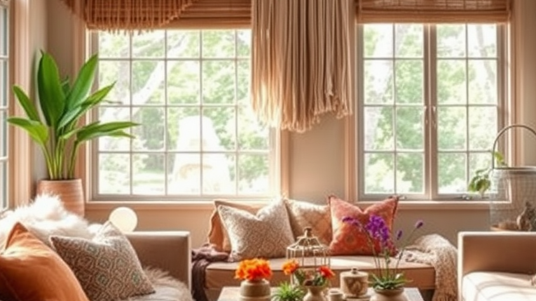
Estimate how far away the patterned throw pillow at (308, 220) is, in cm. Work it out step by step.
Opposite edges: (326, 204), (327, 246)
Physical size ≈ 25.2 cm
Size in pixels = sqrt((327 - 326)^2 + (246 - 204)^2) = 42 px
Focal length ≈ 900 px
Depth = focal length * physical size / size in pixels = 900 * 25.2 / 42 = 540.0 cm
